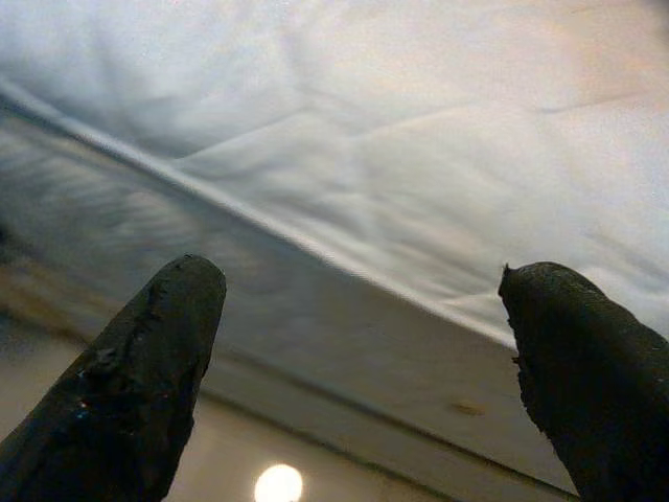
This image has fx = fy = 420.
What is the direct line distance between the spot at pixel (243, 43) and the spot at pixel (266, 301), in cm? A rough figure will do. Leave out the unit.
19
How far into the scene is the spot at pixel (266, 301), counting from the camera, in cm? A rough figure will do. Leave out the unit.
34
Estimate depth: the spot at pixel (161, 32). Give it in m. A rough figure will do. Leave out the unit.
0.26
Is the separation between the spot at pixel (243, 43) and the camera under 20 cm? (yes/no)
no
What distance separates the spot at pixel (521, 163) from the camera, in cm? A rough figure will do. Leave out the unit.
24
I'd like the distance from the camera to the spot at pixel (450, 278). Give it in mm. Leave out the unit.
241
